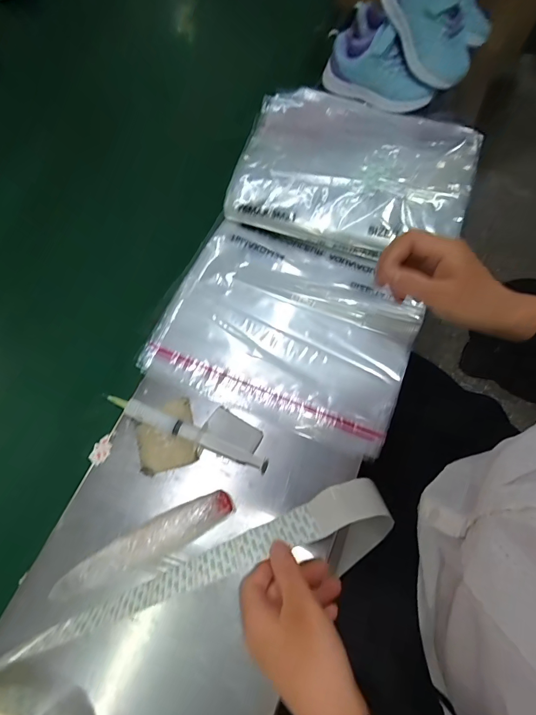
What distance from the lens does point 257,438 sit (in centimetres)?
38.4

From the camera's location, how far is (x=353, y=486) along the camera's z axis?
0.364 m

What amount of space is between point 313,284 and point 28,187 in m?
0.594

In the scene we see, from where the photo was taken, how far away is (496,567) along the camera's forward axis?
0.204 m

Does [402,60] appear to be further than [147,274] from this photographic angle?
No

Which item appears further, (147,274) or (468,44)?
(147,274)

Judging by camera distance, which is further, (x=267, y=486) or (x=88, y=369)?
(x=88, y=369)

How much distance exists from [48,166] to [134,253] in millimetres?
195

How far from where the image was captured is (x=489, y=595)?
20.1 centimetres

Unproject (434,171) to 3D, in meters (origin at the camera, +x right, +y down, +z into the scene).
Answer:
(0.187, -0.208, 0.437)

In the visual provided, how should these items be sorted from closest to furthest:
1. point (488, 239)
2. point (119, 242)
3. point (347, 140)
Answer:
point (347, 140) < point (119, 242) < point (488, 239)

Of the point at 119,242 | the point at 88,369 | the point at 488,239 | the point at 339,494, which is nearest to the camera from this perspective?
the point at 339,494

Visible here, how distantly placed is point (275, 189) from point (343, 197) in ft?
0.266

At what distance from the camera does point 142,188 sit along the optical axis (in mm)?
667

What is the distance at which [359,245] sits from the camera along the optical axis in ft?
1.479

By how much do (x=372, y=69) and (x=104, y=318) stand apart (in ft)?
2.088

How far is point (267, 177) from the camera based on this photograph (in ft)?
1.536

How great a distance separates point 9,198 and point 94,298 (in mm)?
220

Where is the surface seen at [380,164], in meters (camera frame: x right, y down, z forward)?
(0.129, -0.221, 0.449)

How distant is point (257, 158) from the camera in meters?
0.485

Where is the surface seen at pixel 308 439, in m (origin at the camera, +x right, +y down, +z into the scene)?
(0.041, 0.083, 0.385)

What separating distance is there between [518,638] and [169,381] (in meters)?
0.336

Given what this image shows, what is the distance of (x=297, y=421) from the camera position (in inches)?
15.35
